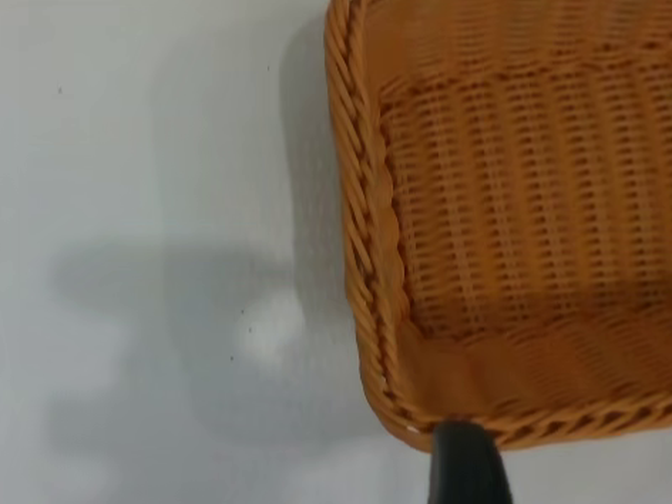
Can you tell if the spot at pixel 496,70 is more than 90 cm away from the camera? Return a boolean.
False
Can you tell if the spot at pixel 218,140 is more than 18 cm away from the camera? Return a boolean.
True
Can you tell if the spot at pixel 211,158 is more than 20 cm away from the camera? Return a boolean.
True
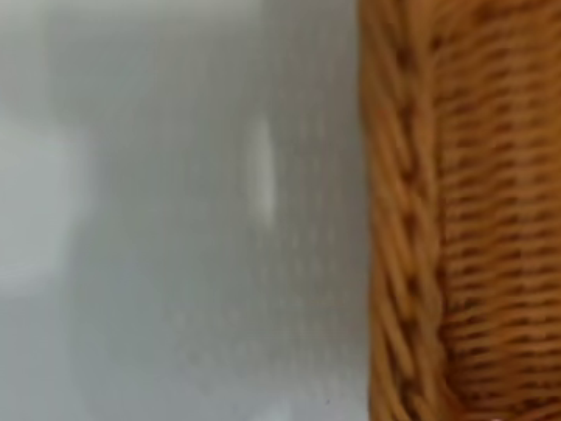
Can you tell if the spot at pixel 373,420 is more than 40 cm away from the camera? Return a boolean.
False
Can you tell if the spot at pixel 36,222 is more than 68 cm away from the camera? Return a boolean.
False
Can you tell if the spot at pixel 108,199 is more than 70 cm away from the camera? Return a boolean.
False
